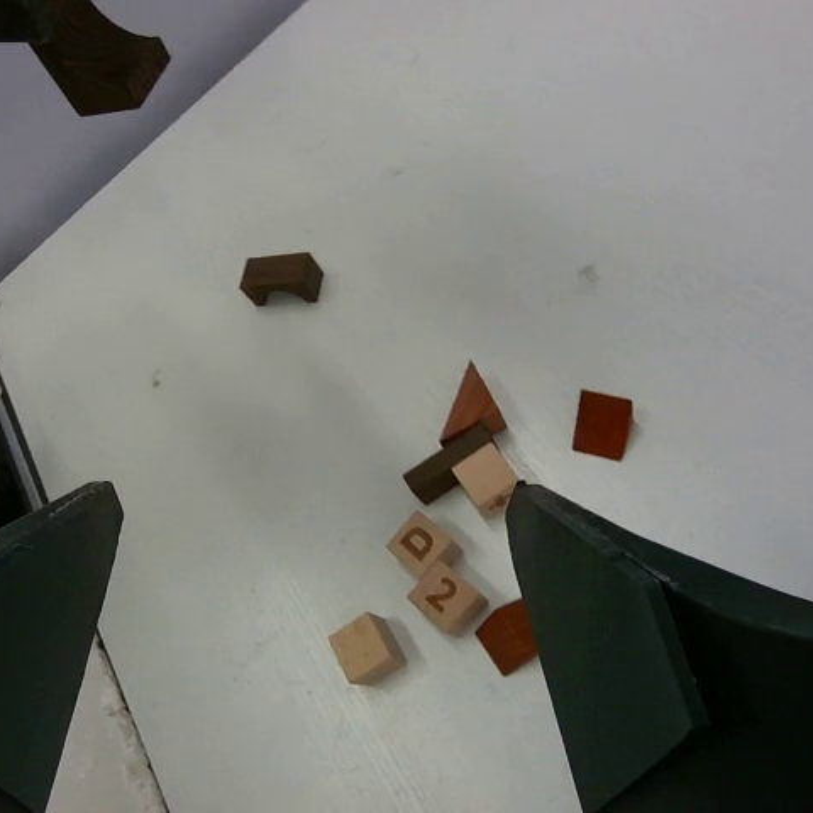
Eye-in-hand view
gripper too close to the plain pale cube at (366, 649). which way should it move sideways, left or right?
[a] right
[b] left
b
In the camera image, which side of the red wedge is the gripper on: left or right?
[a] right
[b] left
b
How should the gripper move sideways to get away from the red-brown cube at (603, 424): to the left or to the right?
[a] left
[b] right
a
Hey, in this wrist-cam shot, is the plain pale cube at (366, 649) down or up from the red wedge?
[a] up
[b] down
b
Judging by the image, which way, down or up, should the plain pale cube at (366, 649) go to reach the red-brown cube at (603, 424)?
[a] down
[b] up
b
